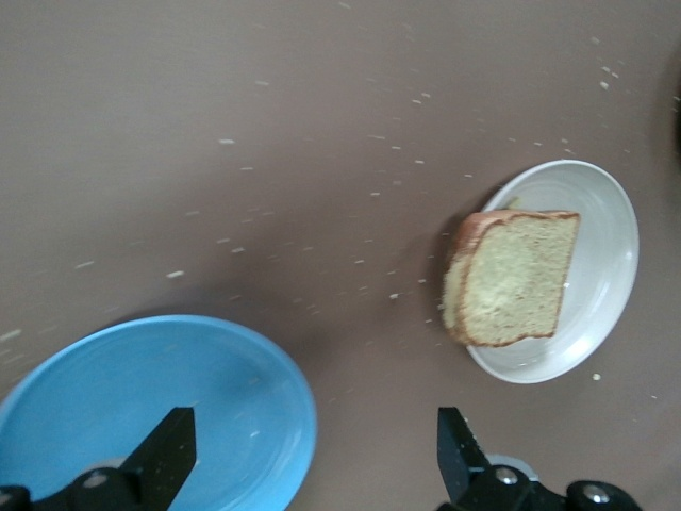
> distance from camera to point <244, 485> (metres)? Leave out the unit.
0.316
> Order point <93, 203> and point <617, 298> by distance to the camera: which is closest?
point <93, 203>
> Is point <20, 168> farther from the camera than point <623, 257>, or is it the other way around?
point <623, 257>
